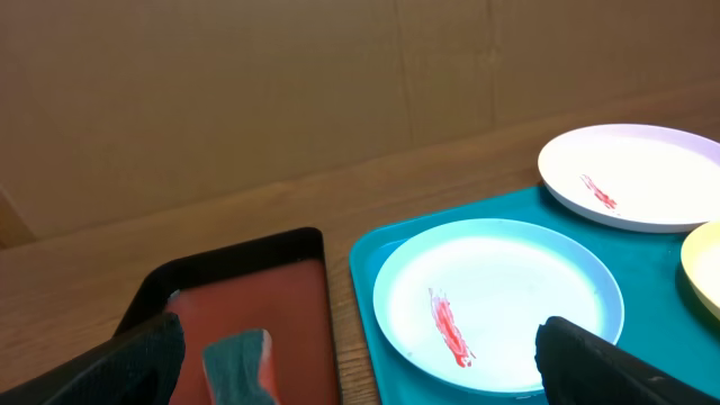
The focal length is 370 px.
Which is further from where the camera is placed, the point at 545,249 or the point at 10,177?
the point at 10,177

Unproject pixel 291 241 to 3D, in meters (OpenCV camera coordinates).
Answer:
(-0.075, 0.040, 0.390)

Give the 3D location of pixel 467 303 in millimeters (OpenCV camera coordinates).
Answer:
(89, 84, 308)

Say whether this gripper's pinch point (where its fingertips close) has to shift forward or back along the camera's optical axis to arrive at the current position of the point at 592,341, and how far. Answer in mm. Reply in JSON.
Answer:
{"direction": "back", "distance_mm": 19}

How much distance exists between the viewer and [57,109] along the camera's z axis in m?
0.532

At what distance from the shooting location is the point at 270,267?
0.400 metres

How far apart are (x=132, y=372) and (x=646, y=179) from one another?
1.593 ft

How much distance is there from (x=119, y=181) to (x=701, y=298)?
0.725 meters

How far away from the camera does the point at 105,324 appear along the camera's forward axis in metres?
0.386

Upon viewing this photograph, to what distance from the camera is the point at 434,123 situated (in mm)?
621

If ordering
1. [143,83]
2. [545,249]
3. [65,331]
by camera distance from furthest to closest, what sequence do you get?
[143,83] → [65,331] → [545,249]

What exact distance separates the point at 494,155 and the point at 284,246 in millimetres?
339

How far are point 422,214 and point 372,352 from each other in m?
0.210

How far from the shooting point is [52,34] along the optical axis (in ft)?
1.605

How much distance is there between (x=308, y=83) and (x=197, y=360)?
1.348 ft

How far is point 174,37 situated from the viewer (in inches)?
20.10

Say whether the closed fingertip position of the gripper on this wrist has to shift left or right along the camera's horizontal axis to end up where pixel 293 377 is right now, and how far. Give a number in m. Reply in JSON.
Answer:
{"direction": "left", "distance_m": 0.052}

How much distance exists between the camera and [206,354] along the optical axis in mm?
282

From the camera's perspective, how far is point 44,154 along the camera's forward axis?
0.557m

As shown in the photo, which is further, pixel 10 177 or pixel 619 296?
pixel 10 177

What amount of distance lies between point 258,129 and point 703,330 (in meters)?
0.562

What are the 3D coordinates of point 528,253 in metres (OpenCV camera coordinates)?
(0.154, 0.046, 0.338)

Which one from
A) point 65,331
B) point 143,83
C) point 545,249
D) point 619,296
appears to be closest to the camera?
point 619,296

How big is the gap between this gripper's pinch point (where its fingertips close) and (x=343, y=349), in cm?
22.0

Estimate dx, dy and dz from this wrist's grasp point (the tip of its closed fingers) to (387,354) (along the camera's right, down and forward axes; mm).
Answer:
(20, 83, 186)

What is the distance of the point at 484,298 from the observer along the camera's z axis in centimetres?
30.8

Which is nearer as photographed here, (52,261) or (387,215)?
(387,215)
